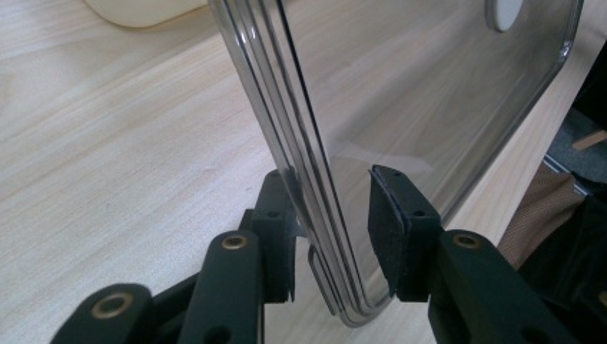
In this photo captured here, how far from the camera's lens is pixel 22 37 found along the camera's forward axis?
17.3 centimetres

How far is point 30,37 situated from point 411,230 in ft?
0.739

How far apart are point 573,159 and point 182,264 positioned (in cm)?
136.7

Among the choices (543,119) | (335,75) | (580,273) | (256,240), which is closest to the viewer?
(256,240)

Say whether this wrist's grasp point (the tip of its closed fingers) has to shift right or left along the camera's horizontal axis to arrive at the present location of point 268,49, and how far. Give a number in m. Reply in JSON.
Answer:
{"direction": "left", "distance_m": 0.018}

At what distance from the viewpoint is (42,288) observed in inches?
4.96

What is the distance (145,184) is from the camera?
154 mm

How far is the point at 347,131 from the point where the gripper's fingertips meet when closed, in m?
0.070

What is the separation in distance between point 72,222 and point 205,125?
0.079 m

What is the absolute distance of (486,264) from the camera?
6.1cm

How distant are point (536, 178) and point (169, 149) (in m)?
0.336

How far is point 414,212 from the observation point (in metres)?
0.073

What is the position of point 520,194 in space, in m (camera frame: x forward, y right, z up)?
(0.208, 0.148, -0.015)

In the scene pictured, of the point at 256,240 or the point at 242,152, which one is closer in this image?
the point at 256,240

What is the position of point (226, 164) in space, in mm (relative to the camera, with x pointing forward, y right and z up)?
(169, -41, 4)

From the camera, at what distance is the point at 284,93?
6.7cm

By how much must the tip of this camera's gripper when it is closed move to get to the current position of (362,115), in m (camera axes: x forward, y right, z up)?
(0.067, 0.025, 0.039)

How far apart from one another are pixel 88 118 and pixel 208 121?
6.1 centimetres

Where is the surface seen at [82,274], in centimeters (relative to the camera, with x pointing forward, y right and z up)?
(13.1, -9.4, -4.4)

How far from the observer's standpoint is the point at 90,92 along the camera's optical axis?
0.169 meters

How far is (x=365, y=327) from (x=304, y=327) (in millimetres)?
29

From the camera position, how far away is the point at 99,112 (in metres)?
0.165

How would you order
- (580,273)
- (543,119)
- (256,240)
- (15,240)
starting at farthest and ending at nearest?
(580,273) → (543,119) → (15,240) → (256,240)

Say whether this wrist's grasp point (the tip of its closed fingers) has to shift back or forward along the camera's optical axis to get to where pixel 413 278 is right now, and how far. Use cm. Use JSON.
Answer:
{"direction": "back", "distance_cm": 3.7}

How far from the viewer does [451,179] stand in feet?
0.634

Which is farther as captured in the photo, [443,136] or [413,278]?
[443,136]
